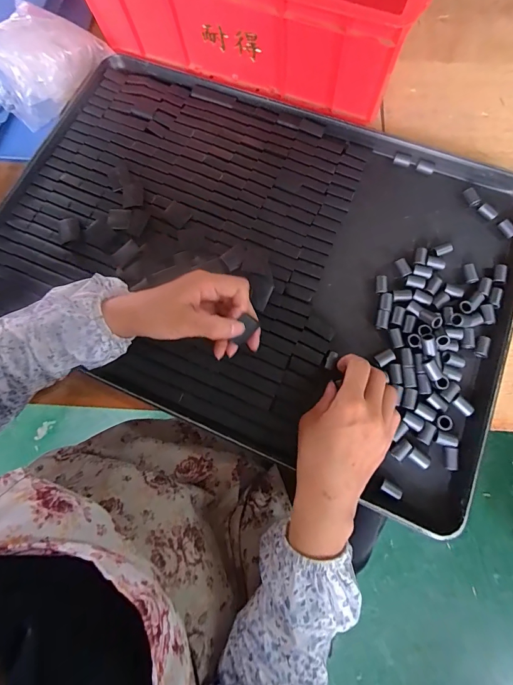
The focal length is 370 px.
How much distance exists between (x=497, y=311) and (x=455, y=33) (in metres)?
0.42

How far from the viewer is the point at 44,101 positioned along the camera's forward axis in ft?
1.48

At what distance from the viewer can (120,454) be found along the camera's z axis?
44.9 cm

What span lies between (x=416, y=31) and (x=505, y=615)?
52.96 inches

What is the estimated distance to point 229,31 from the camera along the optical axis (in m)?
0.38

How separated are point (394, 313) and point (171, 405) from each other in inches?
10.08

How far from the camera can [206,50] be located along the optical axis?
16.58 inches

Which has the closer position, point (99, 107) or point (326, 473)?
point (326, 473)

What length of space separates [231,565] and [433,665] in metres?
0.94

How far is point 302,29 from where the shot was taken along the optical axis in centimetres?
34.4

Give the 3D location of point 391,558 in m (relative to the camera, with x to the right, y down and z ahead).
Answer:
(0.366, 0.556, 1.071)

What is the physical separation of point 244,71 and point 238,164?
13.6 centimetres

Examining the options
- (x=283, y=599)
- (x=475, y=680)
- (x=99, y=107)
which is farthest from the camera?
(x=475, y=680)

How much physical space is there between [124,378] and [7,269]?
0.20 m

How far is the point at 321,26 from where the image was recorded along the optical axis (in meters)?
0.33

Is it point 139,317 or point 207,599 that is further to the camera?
point 207,599

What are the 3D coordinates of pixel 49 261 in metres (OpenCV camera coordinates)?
(-0.244, -0.103, 0.436)

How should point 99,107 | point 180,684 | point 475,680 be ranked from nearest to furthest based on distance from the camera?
point 180,684, point 99,107, point 475,680

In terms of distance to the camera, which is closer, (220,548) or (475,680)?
(220,548)

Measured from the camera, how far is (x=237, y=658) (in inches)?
13.84

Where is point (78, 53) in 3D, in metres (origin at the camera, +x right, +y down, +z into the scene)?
(-0.231, -0.377, 0.428)

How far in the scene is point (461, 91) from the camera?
0.44 m

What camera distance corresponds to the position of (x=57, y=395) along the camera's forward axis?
428mm
